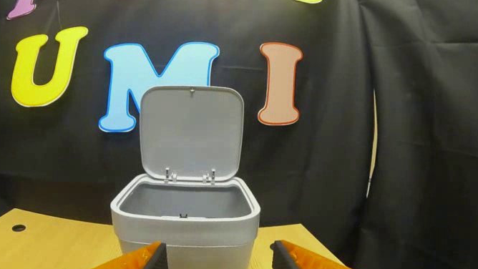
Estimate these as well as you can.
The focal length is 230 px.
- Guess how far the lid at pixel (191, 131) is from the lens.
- Looks like 0.402 meters.
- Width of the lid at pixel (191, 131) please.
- It's about 0.188 meters across.
